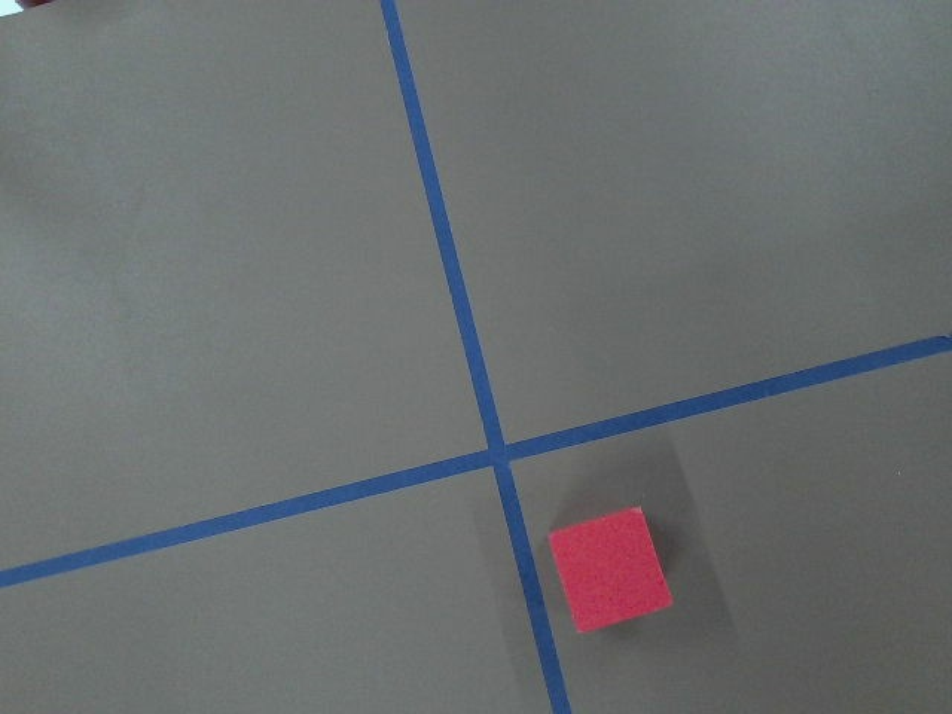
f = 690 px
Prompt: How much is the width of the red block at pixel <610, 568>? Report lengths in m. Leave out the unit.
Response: 0.049

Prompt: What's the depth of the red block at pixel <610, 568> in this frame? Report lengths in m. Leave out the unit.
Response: 0.343

